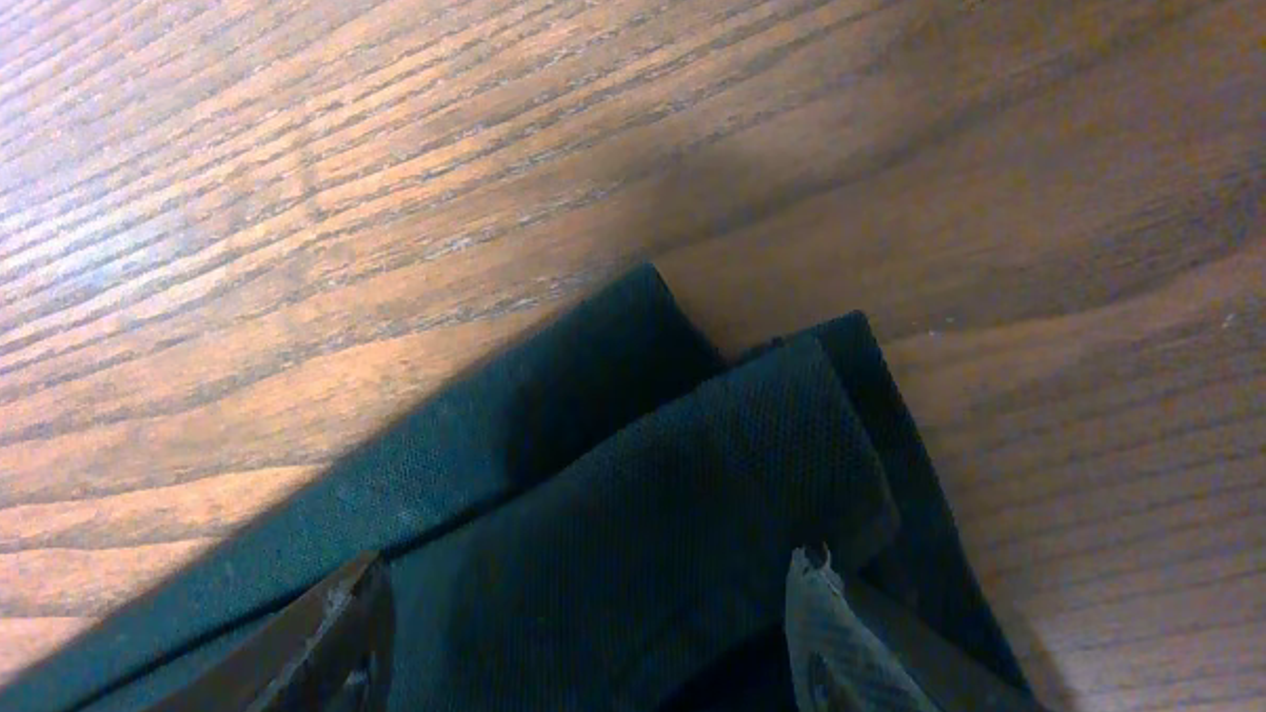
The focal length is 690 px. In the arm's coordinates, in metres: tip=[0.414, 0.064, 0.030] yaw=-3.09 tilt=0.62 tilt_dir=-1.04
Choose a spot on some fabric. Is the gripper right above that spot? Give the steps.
Fabric: pixel (588, 502)
Going straight down, the gripper lands at: (625, 573)
Offset right in the picture ≈ -0.006 m
Offset up in the picture ≈ 0.011 m
Picture right, in the arm's axes = (cos(yaw), sin(yaw)) = (cos(-3.09), sin(-3.09)) = (-0.999, -0.052)
Picture up, in the arm's axes = (-sin(yaw), cos(yaw)) = (0.052, -0.999)
Move = offset right × picture right + offset up × picture up = -0.006 × (-0.999, -0.052) + 0.011 × (0.052, -0.999) = (0.007, -0.011) m
Goal = tip + move = (0.414, 0.064) + (0.007, -0.011) = (0.421, 0.053) m
Length of the move = √(0.007² + (-0.011)²) = 0.013 m
Lined up (within 0.02 m)? 0.013 < 0.02, so yes
